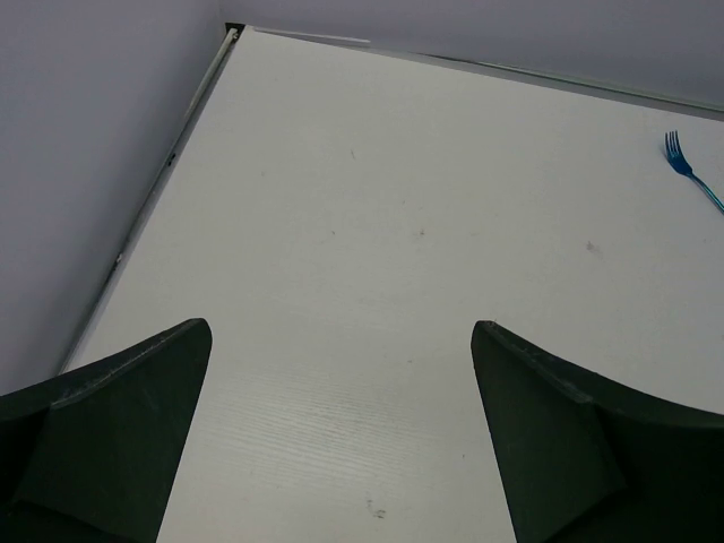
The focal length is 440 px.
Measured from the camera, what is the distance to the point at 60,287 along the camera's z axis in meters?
0.415

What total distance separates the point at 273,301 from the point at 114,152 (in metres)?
0.233

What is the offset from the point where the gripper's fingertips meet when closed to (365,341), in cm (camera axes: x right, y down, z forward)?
(1.4, 4.1, 25.9)

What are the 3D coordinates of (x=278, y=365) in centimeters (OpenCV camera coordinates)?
(-7.0, 7.8, 39.6)

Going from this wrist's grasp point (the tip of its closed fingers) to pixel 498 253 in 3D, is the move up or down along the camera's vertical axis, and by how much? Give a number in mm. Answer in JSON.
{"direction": "up", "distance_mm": 43}

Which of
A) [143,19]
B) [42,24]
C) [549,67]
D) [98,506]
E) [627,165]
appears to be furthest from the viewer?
[549,67]

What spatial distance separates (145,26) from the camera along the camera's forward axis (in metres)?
0.463

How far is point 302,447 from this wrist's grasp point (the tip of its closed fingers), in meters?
0.252

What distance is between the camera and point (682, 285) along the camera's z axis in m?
0.456

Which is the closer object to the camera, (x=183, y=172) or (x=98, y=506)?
(x=98, y=506)

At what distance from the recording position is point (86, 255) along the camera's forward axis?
0.440 metres

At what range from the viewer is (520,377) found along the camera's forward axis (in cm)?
10.5

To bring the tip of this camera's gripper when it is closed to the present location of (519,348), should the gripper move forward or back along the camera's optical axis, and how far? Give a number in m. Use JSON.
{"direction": "back", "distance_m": 0.038}

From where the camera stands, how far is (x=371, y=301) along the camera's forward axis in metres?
0.427

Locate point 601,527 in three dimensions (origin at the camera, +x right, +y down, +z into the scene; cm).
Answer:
(4.2, 4.2, 7.4)

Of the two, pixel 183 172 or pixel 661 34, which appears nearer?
pixel 183 172

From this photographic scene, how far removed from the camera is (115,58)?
427mm

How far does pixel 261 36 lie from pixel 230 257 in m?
0.362

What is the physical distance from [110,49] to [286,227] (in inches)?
9.32

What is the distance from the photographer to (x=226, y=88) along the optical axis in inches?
22.03

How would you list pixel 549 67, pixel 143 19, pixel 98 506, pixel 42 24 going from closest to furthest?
1. pixel 98 506
2. pixel 42 24
3. pixel 143 19
4. pixel 549 67

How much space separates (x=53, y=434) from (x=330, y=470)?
12.39 inches

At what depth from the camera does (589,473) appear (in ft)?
0.245

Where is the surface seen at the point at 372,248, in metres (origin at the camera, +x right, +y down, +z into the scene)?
(0.016, -0.031, 0.454)

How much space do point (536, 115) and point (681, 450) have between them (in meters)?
0.593

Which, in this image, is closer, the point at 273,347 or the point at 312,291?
the point at 273,347

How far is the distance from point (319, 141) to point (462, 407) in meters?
0.336
